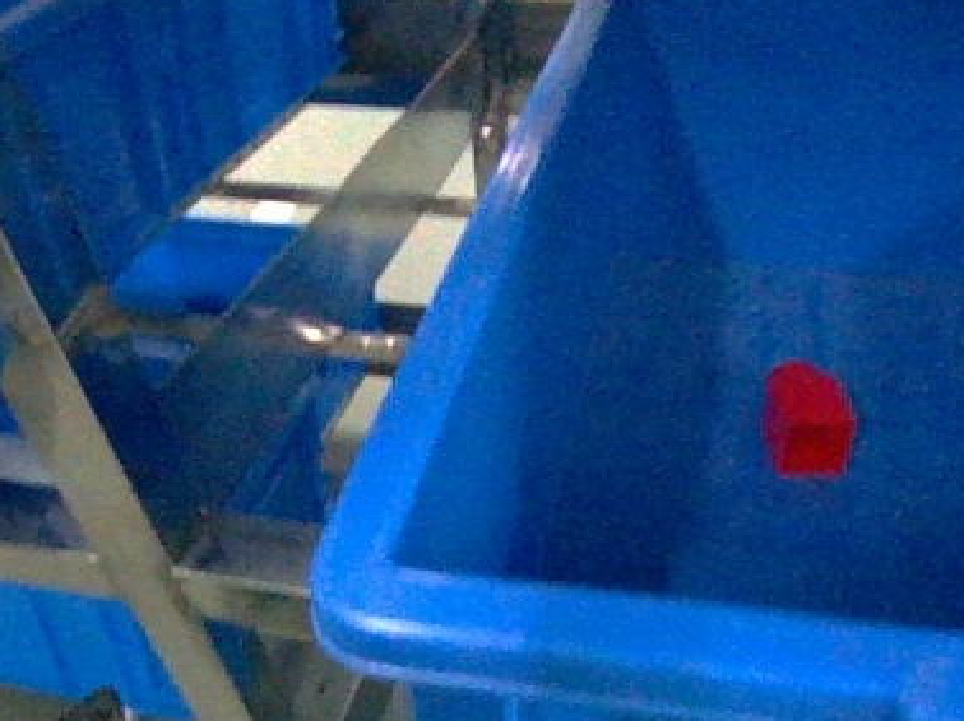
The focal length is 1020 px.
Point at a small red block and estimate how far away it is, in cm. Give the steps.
Position in the image: (809, 419)
Edges: (763, 419), (858, 419)
Size in the image = 858 - 763 = 95 px
Physical size ≈ 4.5 cm
Depth = focal length · physical size / size in the image = 1020 · 4.5 / 95 = 48.3 cm
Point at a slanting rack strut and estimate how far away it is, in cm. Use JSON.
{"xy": [14, 350], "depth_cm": 36.2}
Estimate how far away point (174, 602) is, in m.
0.485
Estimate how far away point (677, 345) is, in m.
0.565
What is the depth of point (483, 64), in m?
0.962
